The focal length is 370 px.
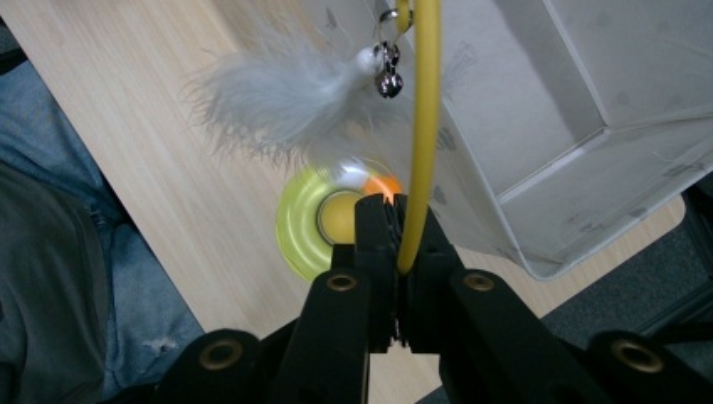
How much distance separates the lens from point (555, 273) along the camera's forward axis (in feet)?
0.813

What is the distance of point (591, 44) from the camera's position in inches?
16.81

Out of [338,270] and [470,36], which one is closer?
[338,270]

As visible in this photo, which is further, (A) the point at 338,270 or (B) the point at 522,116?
(B) the point at 522,116

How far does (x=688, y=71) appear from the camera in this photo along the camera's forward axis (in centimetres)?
34.8

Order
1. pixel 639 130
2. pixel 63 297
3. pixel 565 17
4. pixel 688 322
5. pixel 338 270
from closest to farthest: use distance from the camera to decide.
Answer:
1. pixel 338 270
2. pixel 63 297
3. pixel 639 130
4. pixel 565 17
5. pixel 688 322

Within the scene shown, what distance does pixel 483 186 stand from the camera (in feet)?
0.783

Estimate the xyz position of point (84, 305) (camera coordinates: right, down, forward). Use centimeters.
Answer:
(-29.3, 11.2, 39.2)

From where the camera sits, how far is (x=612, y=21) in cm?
39.2

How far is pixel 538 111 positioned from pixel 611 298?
39.49 inches

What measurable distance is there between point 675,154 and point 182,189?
475 millimetres

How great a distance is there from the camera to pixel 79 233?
0.391 m

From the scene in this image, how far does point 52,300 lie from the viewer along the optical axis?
0.366 metres

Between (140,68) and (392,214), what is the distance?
1.326ft

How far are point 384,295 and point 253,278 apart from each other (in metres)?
0.360

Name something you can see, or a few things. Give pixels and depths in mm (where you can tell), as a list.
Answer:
- grey-white fabric bin (537, 127): 448 mm
- small bell (387, 79)
- thin yellow wire (419, 127)

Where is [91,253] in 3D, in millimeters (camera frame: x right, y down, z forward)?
(-291, 57, 400)

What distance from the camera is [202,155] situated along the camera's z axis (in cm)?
40.8
